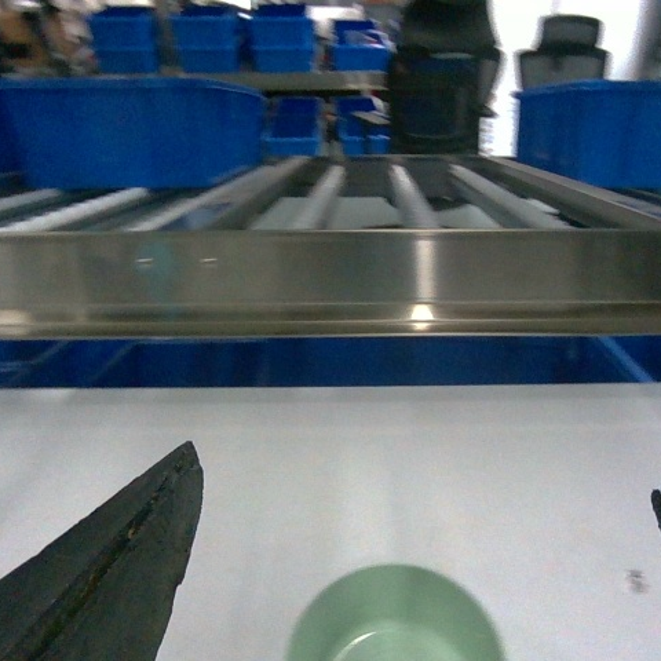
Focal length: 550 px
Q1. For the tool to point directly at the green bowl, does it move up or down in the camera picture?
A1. down

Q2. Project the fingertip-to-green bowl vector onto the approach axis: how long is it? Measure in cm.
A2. 14.1 centimetres

